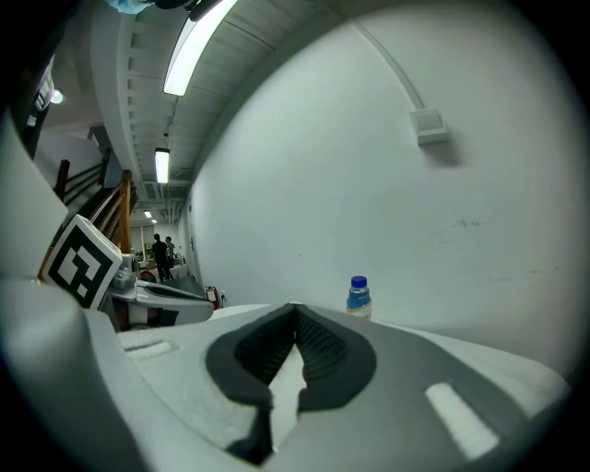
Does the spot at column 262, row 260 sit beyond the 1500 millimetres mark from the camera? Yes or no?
No.
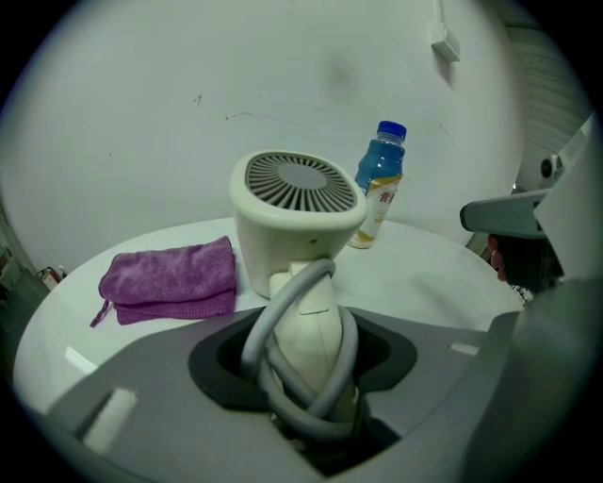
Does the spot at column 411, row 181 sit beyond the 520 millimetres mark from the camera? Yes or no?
No.
